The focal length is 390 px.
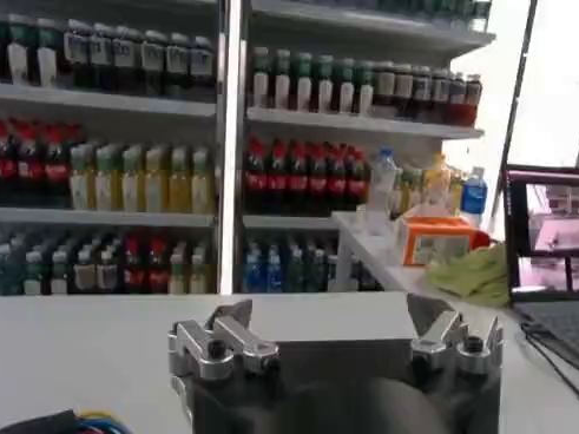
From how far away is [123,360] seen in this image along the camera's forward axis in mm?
447

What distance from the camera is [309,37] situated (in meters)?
1.523

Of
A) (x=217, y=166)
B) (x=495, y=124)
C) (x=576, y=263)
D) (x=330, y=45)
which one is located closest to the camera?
(x=576, y=263)

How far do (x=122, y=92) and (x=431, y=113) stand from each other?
105.7 cm

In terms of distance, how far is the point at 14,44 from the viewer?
1187 mm

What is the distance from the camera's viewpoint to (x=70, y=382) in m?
0.407

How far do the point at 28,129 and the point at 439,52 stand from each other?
4.957 feet

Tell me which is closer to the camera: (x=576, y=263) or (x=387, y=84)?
(x=576, y=263)

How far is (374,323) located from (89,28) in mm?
1215

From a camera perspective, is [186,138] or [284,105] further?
[186,138]

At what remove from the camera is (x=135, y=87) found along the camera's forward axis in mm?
1275

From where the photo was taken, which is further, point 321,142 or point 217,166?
point 321,142

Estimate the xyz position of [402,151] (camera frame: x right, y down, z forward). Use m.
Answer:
(0.514, -0.295, 1.731)

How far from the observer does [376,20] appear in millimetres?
1298

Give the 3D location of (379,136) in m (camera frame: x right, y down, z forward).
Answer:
(0.395, -0.353, 1.691)

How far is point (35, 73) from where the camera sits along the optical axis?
1228 mm

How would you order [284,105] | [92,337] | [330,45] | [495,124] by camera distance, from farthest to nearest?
[495,124] → [330,45] → [284,105] → [92,337]

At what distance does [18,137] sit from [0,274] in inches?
16.99

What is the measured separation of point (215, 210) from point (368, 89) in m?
0.664

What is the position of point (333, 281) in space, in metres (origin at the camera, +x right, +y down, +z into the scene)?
(0.163, 0.237, 1.430)

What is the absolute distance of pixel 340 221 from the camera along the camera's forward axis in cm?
113.2

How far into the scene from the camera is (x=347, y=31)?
142.1 centimetres

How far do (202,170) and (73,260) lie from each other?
52.1 cm
